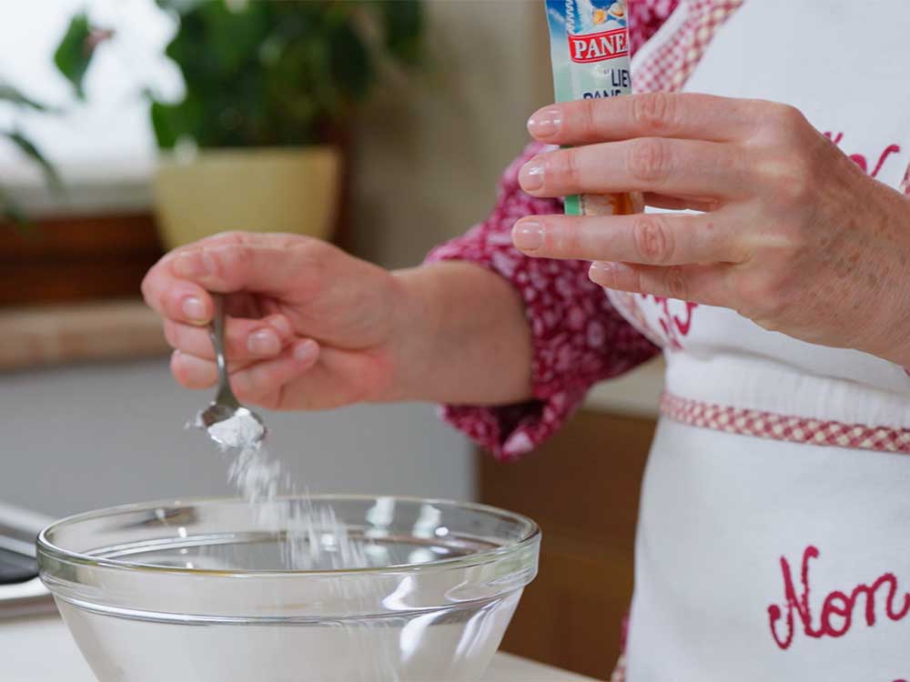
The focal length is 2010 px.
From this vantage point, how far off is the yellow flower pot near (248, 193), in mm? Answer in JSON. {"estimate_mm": 1946}
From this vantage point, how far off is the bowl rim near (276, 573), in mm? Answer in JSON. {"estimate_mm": 792}
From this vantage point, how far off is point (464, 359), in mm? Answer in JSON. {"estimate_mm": 1181}
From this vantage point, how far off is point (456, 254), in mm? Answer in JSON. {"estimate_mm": 1200}
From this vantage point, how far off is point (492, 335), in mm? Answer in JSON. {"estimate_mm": 1191}
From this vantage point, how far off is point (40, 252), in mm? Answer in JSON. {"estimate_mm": 1994}
